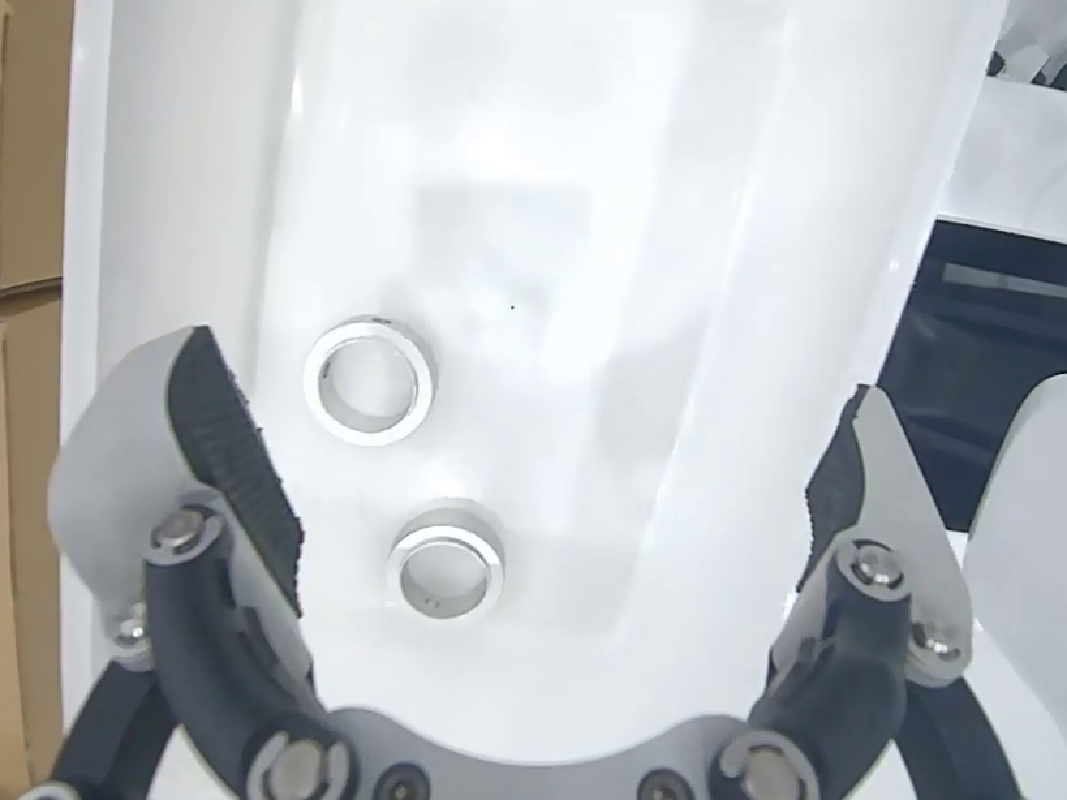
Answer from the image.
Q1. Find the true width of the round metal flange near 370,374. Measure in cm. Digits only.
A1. 4.9

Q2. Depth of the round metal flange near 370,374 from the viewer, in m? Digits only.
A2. 0.245

